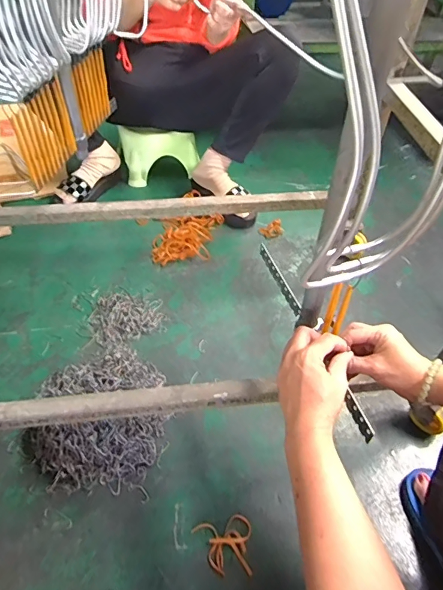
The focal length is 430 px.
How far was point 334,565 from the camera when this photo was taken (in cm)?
34.2

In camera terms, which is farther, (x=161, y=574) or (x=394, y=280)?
(x=394, y=280)

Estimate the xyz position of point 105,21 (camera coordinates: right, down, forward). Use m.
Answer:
(-0.211, -0.498, 0.779)

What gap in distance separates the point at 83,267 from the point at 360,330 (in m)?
0.717

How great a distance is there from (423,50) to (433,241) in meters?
0.614

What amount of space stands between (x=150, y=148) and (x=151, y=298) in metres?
0.467

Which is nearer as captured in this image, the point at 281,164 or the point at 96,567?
the point at 96,567

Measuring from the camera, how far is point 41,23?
624 millimetres

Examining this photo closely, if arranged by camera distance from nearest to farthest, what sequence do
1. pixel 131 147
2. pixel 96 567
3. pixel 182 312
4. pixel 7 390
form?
pixel 96 567, pixel 7 390, pixel 182 312, pixel 131 147

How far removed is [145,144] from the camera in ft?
3.849

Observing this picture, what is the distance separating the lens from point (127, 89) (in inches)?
43.02

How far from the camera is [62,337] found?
884 mm

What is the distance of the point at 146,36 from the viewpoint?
106.5 cm

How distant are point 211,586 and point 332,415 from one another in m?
0.371

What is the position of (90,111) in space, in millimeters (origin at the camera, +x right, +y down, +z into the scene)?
(-263, -370, 861)

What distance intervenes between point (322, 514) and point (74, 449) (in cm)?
43.9

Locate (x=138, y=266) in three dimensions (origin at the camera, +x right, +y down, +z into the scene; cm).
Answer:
(-20.0, -6.9, 103.5)

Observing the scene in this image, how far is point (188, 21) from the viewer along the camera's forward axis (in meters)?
1.068

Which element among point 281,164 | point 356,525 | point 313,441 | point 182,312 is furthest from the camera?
point 281,164

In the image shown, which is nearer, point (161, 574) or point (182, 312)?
point (161, 574)

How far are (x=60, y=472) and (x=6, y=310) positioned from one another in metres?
0.421

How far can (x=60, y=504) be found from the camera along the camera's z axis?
0.675 metres

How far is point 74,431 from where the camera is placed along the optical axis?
0.669 metres
